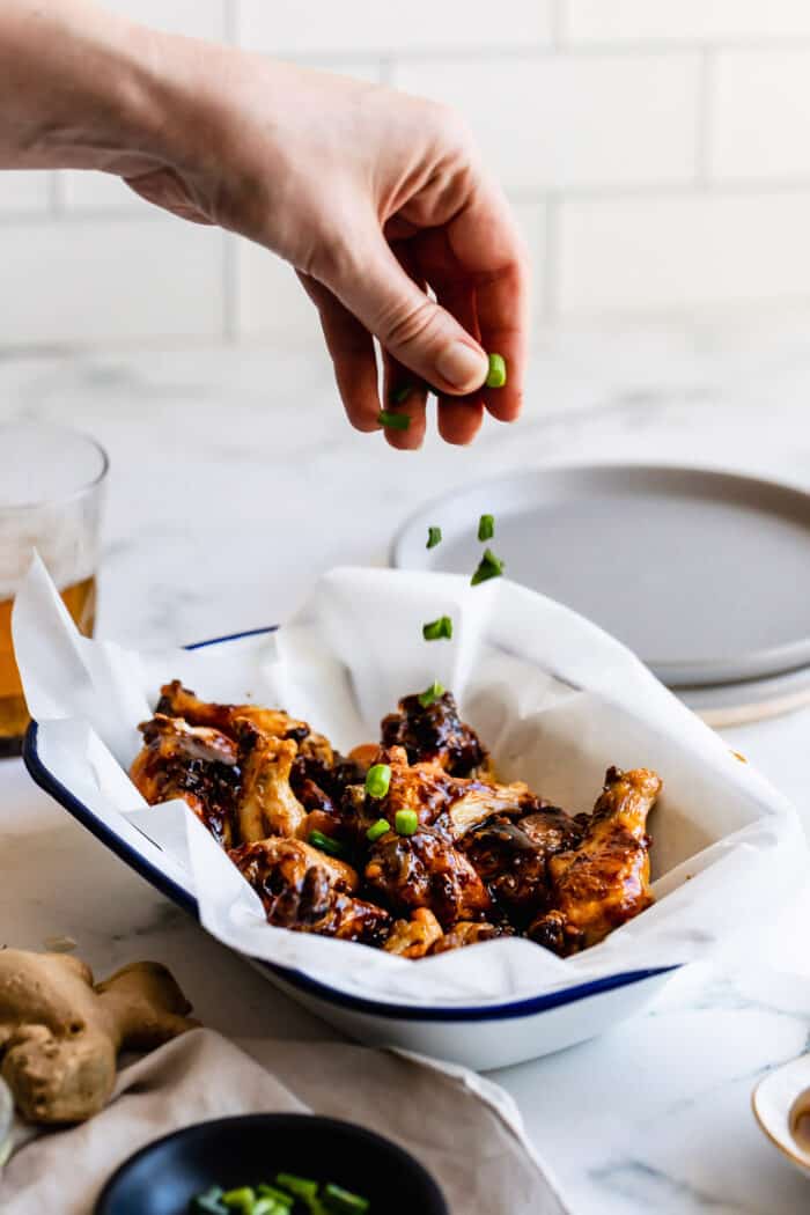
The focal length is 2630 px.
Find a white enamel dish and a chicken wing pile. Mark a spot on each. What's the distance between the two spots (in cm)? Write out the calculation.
White enamel dish: pixel (359, 1014), depth ≈ 85.6 cm
Chicken wing pile: pixel (378, 863), depth ≈ 92.2 cm
Difference across the image ≈ 4.3 cm
Depth difference = 92.2 − 85.6 = 6.6 cm
Total distance = √(difference across the image² + depth difference²) = √(4.3² + 6.6²) = 7.9 cm
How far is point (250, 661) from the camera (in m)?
1.079
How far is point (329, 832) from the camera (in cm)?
97.0
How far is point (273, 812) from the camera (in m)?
0.957
